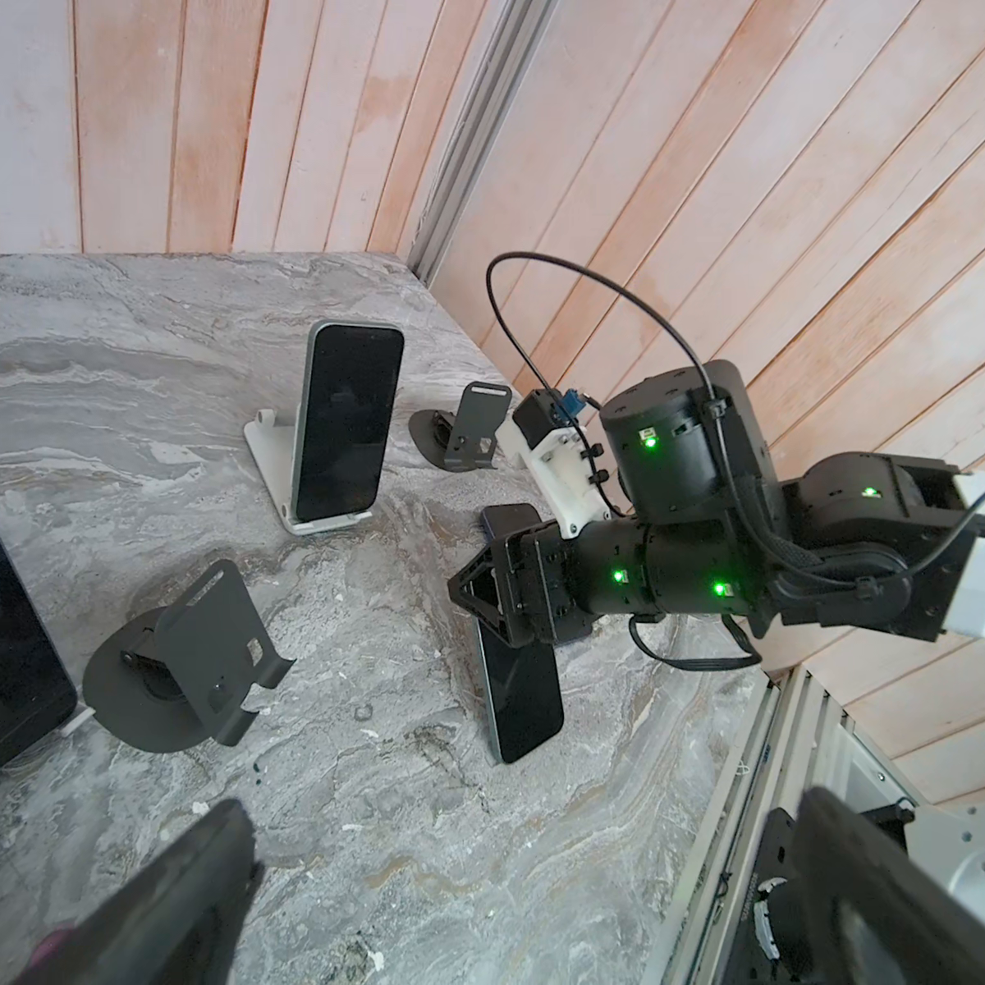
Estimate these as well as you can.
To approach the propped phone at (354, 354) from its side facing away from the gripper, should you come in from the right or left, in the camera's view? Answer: left
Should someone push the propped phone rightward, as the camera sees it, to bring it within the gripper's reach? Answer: yes
